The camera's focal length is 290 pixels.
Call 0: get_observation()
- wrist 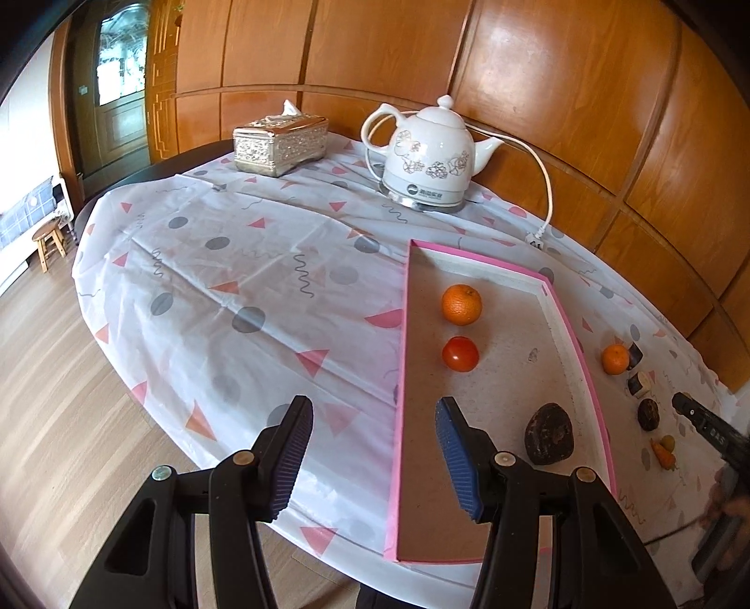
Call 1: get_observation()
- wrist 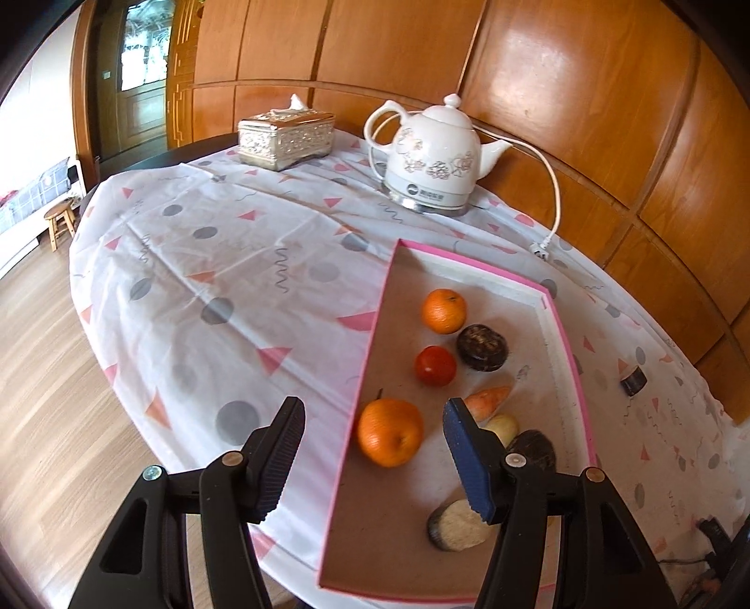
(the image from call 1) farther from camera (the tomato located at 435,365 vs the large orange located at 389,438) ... tomato
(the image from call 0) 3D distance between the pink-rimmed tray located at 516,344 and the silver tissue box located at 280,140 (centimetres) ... 46.8
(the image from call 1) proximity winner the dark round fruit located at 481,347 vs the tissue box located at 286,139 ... dark round fruit
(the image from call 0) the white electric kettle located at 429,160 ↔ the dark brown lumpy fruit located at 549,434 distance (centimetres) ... 37.7
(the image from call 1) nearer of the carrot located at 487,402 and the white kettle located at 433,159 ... carrot
